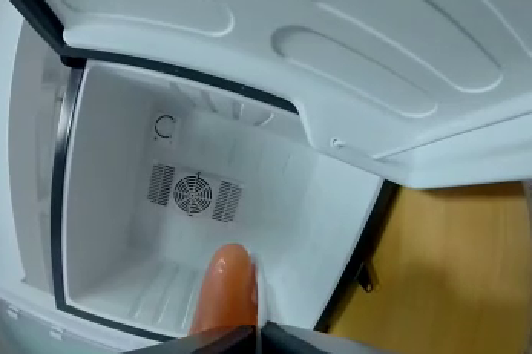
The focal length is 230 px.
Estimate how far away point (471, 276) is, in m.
0.180
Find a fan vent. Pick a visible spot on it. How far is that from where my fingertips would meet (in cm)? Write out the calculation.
Where the fingertips would meet: pixel (248, 321), depth ≈ 10.7 cm
Fan vent: pixel (193, 193), depth ≈ 47.1 cm
Ahead = object depth − fingertip depth = 47.1 − 10.7 = 36.4 cm
Right of the fingertips ≈ -13.7 cm
Down from the fingertips ≈ -9.2 cm
Total distance = √(ahead² + right² + down²) = √(36.4² + (-13.7)² + (-9.2)²) = 40.0 cm
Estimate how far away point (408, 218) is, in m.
0.286
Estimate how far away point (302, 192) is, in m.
0.500
